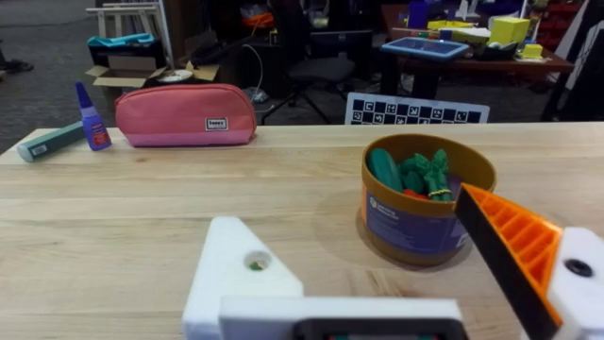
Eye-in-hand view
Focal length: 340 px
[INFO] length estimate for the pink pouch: 23.4 centimetres
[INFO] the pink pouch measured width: 10.3 centimetres
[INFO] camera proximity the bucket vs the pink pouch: the bucket
